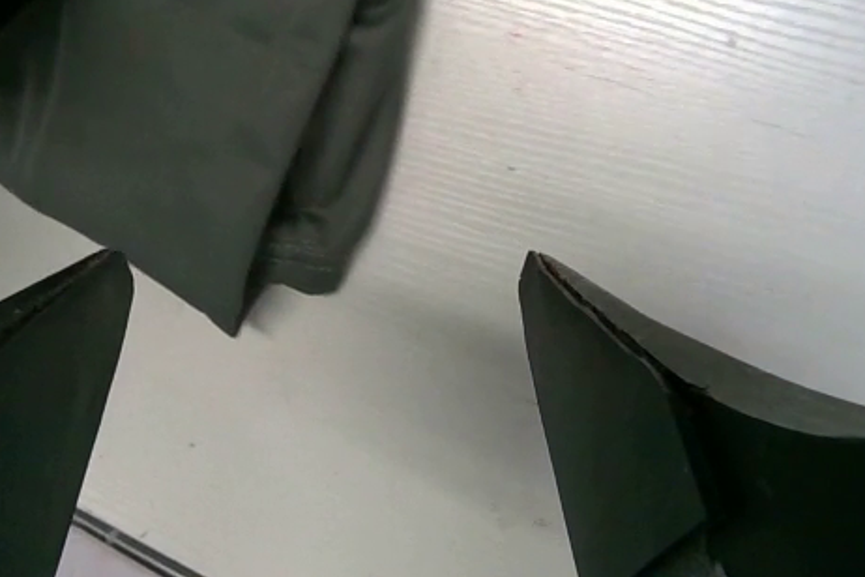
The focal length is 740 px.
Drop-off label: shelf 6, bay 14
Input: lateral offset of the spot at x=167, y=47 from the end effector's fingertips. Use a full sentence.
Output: Laterally, the spot at x=167, y=47 lies away from the gripper tips by 7.9 centimetres to the left.
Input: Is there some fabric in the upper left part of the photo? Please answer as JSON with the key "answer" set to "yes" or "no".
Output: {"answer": "yes"}
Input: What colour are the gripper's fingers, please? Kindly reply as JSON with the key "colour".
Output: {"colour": "black"}
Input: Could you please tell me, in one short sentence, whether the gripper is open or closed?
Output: The gripper is open.
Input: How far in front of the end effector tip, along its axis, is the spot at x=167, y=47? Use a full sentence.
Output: Moving straight along its axis, the tool tip reaches the level of the spot at x=167, y=47 after 17.5 centimetres.
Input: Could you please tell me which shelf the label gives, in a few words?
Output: Shelf 6
